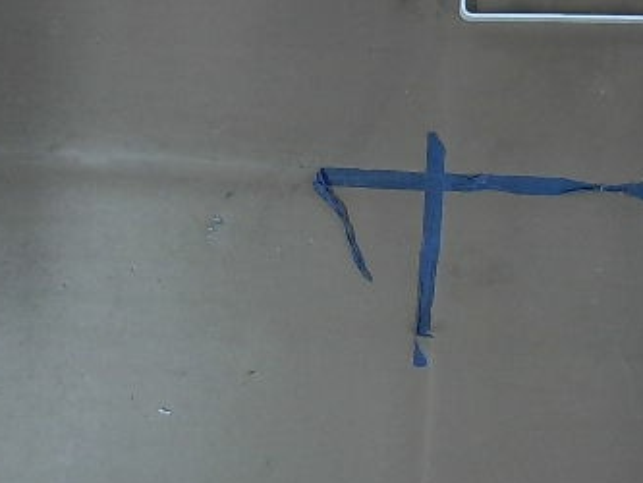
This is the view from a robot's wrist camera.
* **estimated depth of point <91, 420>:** 19.9 in
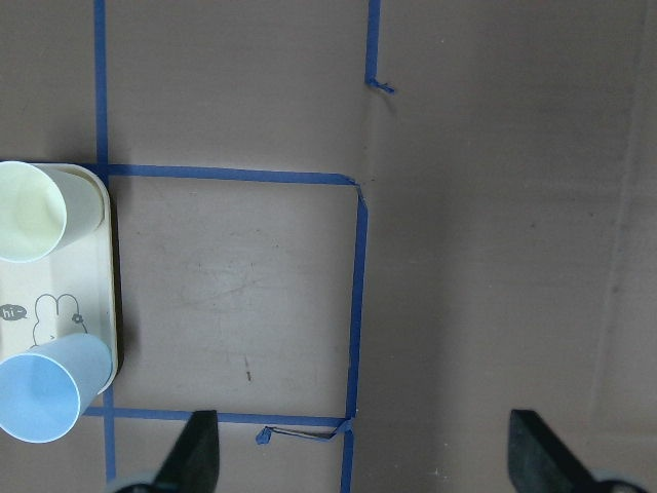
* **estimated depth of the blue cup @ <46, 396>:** 17.0 in
